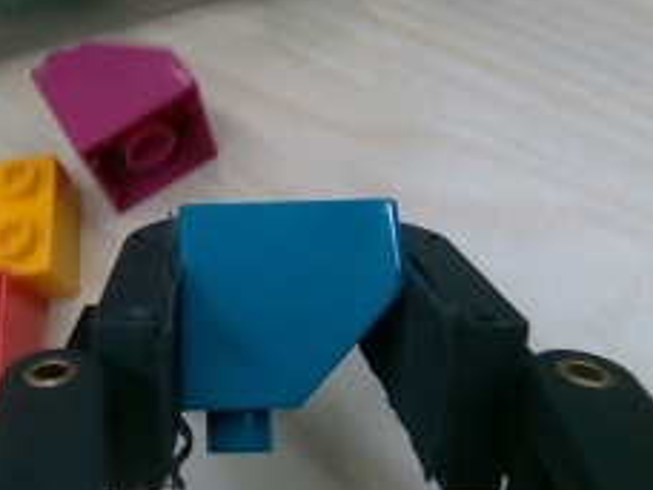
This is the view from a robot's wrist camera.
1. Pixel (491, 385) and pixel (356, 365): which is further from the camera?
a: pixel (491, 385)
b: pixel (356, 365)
b
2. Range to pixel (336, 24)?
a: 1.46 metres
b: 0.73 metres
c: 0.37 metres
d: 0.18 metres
d
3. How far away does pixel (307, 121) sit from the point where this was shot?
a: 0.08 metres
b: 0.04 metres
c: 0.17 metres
c
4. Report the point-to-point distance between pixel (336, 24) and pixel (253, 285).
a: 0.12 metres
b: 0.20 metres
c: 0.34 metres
a
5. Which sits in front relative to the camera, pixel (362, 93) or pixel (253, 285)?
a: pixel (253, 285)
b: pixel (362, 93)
a
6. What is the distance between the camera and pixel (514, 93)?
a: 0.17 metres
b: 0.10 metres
a
